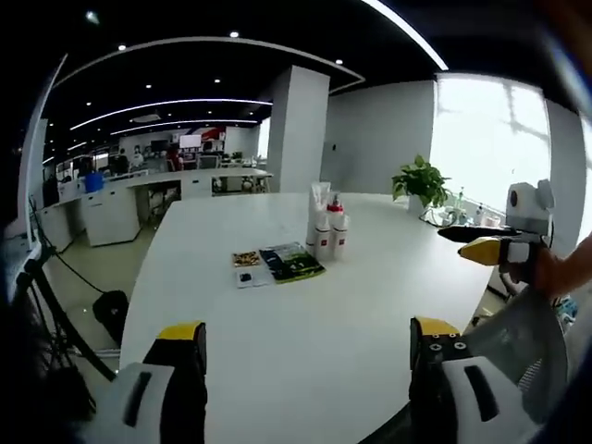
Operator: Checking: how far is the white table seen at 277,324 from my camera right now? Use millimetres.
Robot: 280
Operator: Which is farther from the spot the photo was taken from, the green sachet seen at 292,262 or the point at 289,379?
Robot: green sachet seen at 292,262
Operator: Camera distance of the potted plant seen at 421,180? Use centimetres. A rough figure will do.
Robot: 99
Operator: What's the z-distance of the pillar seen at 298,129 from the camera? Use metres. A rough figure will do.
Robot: 2.59
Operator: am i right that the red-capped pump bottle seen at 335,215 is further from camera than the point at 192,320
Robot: yes
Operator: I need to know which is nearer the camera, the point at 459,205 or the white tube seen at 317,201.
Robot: white tube seen at 317,201
